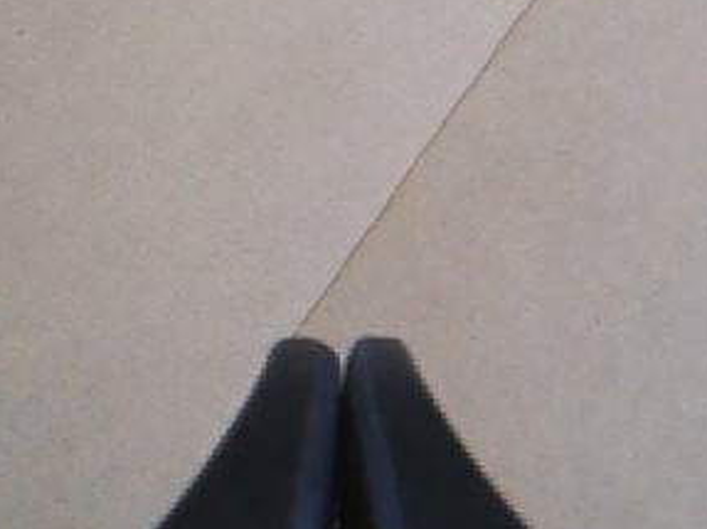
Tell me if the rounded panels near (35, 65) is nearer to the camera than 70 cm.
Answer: yes
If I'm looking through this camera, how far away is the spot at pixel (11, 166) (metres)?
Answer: approximately 0.278 m
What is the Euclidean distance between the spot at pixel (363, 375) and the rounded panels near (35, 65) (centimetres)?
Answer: approximately 20.4 cm
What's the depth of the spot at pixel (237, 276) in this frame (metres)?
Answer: approximately 0.266 m
